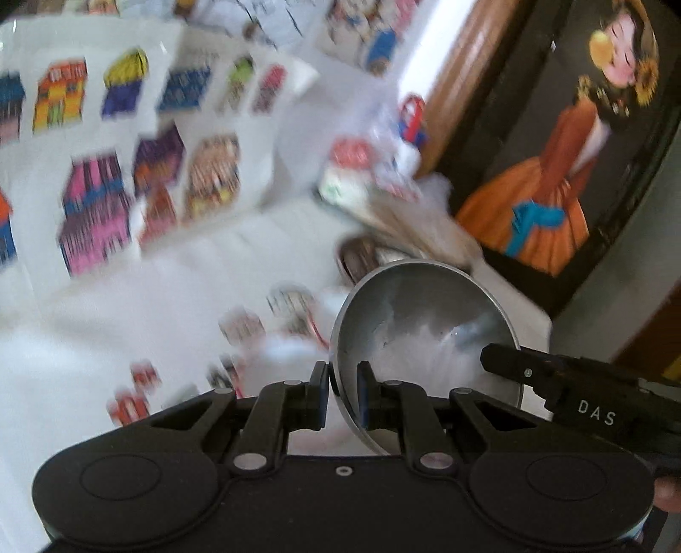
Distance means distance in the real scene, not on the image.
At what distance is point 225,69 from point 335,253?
26.7 cm

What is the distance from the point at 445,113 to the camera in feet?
1.769

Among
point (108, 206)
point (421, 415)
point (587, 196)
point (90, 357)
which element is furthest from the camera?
point (587, 196)

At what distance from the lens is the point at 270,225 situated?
0.410 meters

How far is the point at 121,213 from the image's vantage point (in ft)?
0.745

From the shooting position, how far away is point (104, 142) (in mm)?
171

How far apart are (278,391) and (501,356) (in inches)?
5.57

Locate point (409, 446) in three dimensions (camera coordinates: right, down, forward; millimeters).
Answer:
(15, 34, 64)

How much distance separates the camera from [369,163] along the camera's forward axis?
50.3 cm

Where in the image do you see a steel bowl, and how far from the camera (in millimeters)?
[426, 323], 182 millimeters

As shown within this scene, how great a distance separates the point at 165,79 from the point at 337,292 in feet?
0.925

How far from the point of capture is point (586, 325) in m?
1.188

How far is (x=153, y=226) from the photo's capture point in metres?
0.270

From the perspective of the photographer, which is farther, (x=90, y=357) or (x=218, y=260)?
(x=218, y=260)

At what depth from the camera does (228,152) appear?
12.16 inches

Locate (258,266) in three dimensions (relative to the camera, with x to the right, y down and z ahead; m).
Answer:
(-0.093, -0.030, 0.343)

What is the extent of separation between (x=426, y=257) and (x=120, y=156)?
1.421 ft

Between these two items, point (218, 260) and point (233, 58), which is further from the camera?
point (218, 260)
